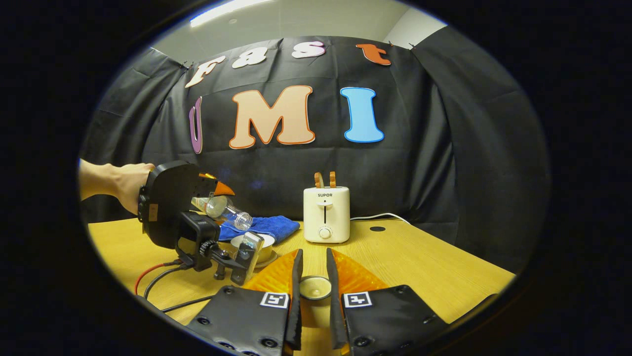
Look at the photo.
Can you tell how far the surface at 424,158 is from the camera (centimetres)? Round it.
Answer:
Approximately 56 cm.
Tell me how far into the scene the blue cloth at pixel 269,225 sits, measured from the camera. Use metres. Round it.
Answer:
Approximately 0.46 m.
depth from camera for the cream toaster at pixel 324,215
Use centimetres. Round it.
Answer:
Approximately 40 cm.
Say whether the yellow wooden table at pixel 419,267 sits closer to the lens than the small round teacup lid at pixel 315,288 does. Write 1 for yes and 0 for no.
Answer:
0
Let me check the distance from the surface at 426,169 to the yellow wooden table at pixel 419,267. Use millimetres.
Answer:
Approximately 503 mm.
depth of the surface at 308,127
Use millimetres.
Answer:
Approximately 615 mm.
